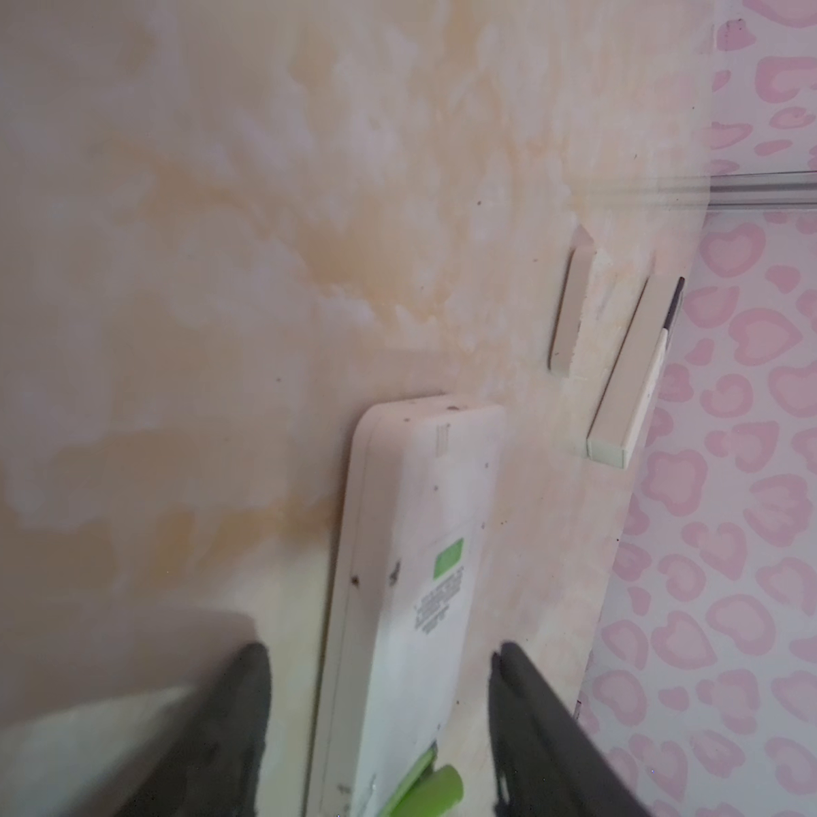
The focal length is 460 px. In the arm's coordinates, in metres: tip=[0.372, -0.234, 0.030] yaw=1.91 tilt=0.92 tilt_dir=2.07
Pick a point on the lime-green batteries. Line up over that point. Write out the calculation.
Lime-green batteries: at (438, 785)
Spot straight below the gripper: (301, 622)
Gap right in the picture ≈ 0.035 m
Gap up in the picture ≈ -0.077 m
Picture right, in the arm's axes = (cos(yaw), sin(yaw)) = (cos(1.91), sin(1.91)) = (-0.333, 0.943)
Picture up, in the arm's axes = (-sin(yaw), cos(yaw)) = (-0.943, -0.333)
Move = gap right · picture right + gap up · picture up = 0.035 · (-0.333, 0.943) + (-0.077) · (-0.943, -0.333) = (0.061, 0.059) m
Target = tip + move = (0.372, -0.234) + (0.061, 0.059) = (0.433, -0.175) m
Distance to move = √(0.061² + 0.059²) = 0.085 m
Already lined up (within 0.02 m)? 0.085 ≥ 0.02, so no
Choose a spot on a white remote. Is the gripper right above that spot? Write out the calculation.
White remote: at (421, 530)
Spot straight below the gripper: (301, 622)
Gap right in the picture ≈ 0.022 m
Gap up in the picture ≈ 0.019 m
Picture right, in the arm's axes = (cos(yaw), sin(yaw)) = (cos(1.91), sin(1.91)) = (-0.333, 0.943)
Picture up, in the arm's axes = (-sin(yaw), cos(yaw)) = (-0.943, -0.333)
Move = gap right · picture right + gap up · picture up = 0.022 · (-0.333, 0.943) + 0.019 · (-0.943, -0.333) = (-0.025, 0.014) m
Target = tip + move = (0.372, -0.234) + (-0.025, 0.014) = (0.347, -0.220) m
Distance to move = √((-0.025)² + 0.014²) = 0.029 m
Lined up (within 0.02 m)? 0.029 ≥ 0.02, so no
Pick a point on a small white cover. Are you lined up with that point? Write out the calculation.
Small white cover: at (570, 310)
Spot straight below the gripper: (301, 622)
Gap right in the picture ≈ 0.160 m
Gap up in the picture ≈ 0.050 m
Picture right, in the arm's axes = (cos(yaw), sin(yaw)) = (cos(1.91), sin(1.91)) = (-0.333, 0.943)
Picture up, in the arm's axes = (-sin(yaw), cos(yaw)) = (-0.943, -0.333)
Move = gap right · picture right + gap up · picture up = 0.160 · (-0.333, 0.943) + 0.050 · (-0.943, -0.333) = (-0.100, 0.134) m
Target = tip + move = (0.372, -0.234) + (-0.100, 0.134) = (0.272, -0.100) m
Distance to move = √((-0.100)² + 0.134²) = 0.167 m
Lined up (within 0.02 m)? 0.167 ≥ 0.02, so no
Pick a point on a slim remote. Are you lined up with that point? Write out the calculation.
Slim remote: at (626, 368)
Spot straight below the gripper: (301, 622)
Gap right in the picture ≈ 0.306 m
Gap up in the picture ≈ -0.005 m, ignoring height (the point only appears above the landing spot because of the viewpoint)
Picture right, in the arm's axes = (cos(yaw), sin(yaw)) = (cos(1.91), sin(1.91)) = (-0.333, 0.943)
Picture up, in the arm's axes = (-sin(yaw), cos(yaw)) = (-0.943, -0.333)
Move = gap right · picture right + gap up · picture up = 0.306 · (-0.333, 0.943) + (-0.005) · (-0.943, -0.333) = (-0.097, 0.290) m
Target = tip + move = (0.372, -0.234) + (-0.097, 0.290) = (0.275, 0.056) m
Distance to move = √((-0.097)² + 0.290²) = 0.306 m
Lined up (within 0.02 m)? 0.306 ≥ 0.02, so no
